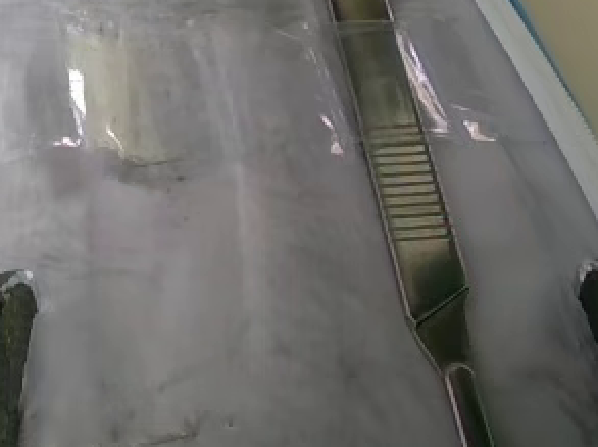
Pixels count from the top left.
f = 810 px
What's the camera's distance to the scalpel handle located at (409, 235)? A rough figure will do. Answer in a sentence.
The range from the camera to the scalpel handle located at (409, 235) is 111 millimetres.
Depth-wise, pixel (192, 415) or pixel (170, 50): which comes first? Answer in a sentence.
Between pixel (192, 415) and pixel (170, 50), the one that comes first in depth is pixel (192, 415).
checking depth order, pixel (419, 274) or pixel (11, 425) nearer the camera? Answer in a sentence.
Of pixel (419, 274) and pixel (11, 425), the camera is closer to pixel (11, 425).
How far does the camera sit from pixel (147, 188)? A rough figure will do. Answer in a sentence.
Pixel (147, 188) lies at roughly 112 millimetres from the camera.
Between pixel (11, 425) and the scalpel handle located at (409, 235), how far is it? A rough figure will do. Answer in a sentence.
In the real scene, the scalpel handle located at (409, 235) and pixel (11, 425) are separated by 57 millimetres, point to point.
